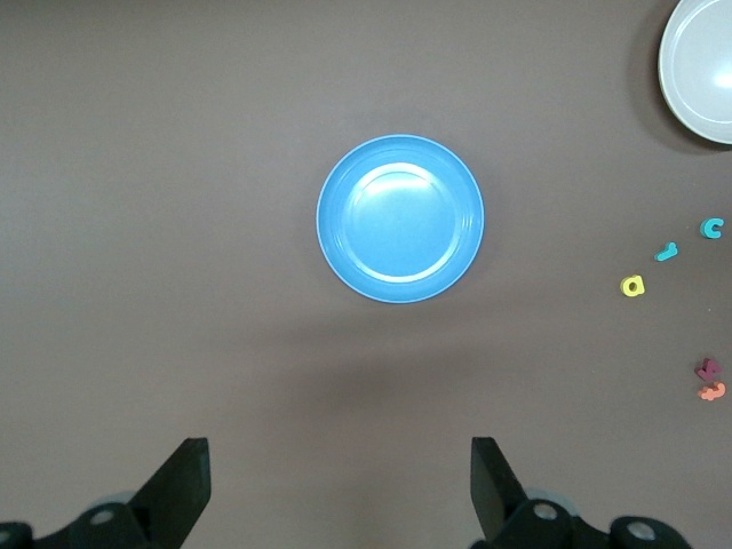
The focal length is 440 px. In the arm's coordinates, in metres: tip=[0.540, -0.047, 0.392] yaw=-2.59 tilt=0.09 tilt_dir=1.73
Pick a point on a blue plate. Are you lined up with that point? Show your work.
Blue plate: pixel (400, 205)
Where the gripper would land: (372, 276)
Offset right in the image ≈ 0.035 m
Offset up in the image ≈ 0.086 m
Image right, in the arm's axes = (cos(yaw), sin(yaw)) = (cos(-2.59), sin(-2.59)) = (-0.852, -0.524)
Image up, in the arm's axes = (-sin(yaw), cos(yaw)) = (0.524, -0.852)
Move = offset right × image right + offset up × image up = 0.035 × (-0.852, -0.524) + 0.086 × (0.524, -0.852) = (0.015, -0.092) m
Target = tip + move = (0.540, -0.047) + (0.015, -0.092) = (0.555, -0.139) m
Length of the move = √(0.015² + (-0.092)²) = 0.093 m
Lined up (within 0.02 m)? 0.093 ≥ 0.02, so no
